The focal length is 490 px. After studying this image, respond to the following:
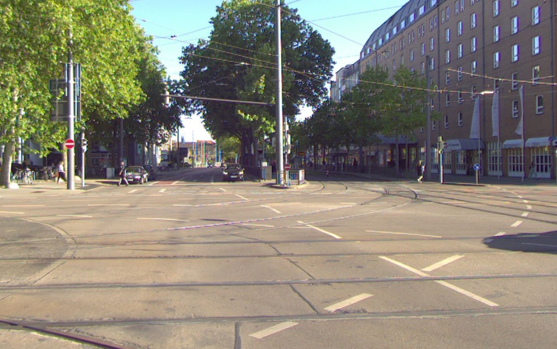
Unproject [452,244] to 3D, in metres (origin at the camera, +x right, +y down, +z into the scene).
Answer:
(2.71, 1.06, 8.27)

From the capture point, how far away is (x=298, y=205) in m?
13.4

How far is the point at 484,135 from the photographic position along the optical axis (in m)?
59.4

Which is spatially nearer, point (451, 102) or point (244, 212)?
point (244, 212)

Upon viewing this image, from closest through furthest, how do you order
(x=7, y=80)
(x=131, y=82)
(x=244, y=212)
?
1. (x=244, y=212)
2. (x=7, y=80)
3. (x=131, y=82)

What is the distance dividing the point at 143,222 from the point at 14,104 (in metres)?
23.4

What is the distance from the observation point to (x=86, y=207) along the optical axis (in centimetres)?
1155

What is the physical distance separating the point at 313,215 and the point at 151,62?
5281 cm

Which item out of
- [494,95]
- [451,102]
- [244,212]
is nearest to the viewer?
[244,212]

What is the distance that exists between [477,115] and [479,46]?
7.66 m

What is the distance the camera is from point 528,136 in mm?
51549

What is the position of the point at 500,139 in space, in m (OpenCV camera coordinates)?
(23.44, -3.65, 55.96)

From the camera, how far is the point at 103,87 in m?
42.3

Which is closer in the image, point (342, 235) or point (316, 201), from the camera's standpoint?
point (342, 235)

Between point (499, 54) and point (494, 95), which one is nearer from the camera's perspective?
point (494, 95)

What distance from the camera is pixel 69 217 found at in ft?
32.6

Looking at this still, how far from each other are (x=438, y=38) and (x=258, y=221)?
66681 mm

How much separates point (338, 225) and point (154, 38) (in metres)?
59.1

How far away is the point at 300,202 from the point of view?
45.2 ft

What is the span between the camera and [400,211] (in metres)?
12.4

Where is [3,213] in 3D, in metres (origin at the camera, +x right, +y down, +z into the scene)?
(-6.04, 0.83, 10.21)

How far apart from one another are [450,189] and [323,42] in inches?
1694

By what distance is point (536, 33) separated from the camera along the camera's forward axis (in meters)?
49.5
